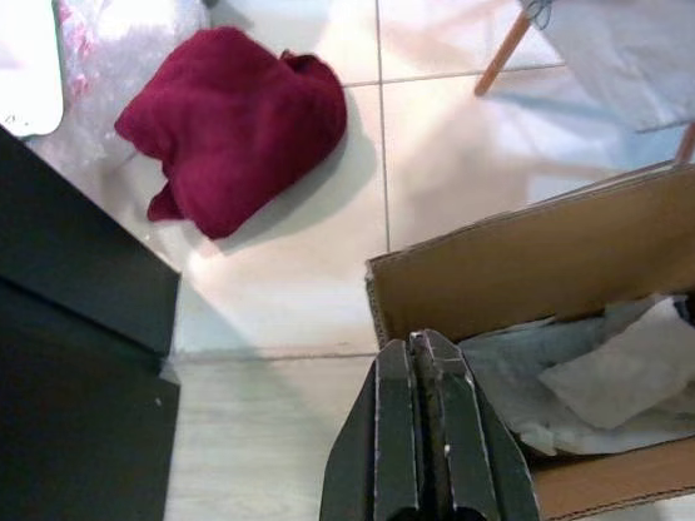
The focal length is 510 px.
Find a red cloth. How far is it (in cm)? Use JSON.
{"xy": [237, 119], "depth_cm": 72.4}
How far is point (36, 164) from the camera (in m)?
0.517
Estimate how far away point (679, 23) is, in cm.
52.1
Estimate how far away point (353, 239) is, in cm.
80.4
